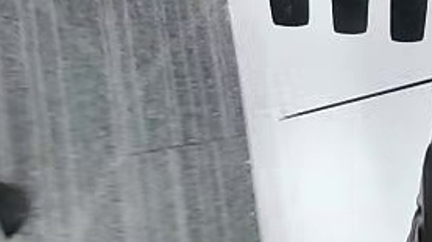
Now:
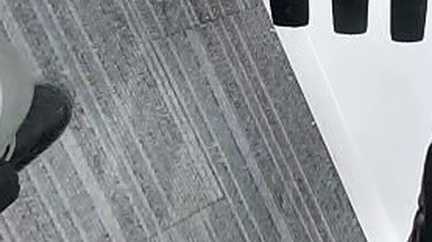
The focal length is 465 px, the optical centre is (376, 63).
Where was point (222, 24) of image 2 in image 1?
[203, 148]
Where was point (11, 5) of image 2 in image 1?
[7, 97]
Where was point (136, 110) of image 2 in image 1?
[93, 223]
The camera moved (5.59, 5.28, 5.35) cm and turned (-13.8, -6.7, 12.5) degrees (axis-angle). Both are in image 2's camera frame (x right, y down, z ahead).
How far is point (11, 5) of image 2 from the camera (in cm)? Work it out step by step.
Same point in image 1: (7, 97)
Lens distortion: small
Without the rotation = (7, 97) rotated by (13.8, 6.7, -12.5) degrees = (93, 54)
Shift in x = 93 - 11 = 82 px
Pixels from centre = 93 - 376 = -283 px
Depth = (focal length · move right - pixels from centre · move ahead) / shift = (465 · 5.59 - (-283) · 5.35) / 82 = (2599.35 - (-1514.05)) / 82 = 4113.4 / 82 = 50.2 cm
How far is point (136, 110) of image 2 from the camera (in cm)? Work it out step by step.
Same point in image 1: (93, 223)
Lens distortion: small
Without the rotation = (93, 223) rotated by (13.8, 6.7, -12.5) degrees = (201, 145)
Shift in x = 201 - 136 = 65 px
Pixels from centre = 201 - 376 = -175 px
Depth = (focal length · move right - pixels from centre · move ahead) / shift = (465 · 5.59 - (-175) · 5.35) / 65 = (2599.35 - (-936.25)) / 65 = 3535.6 / 65 = 54.4 cm
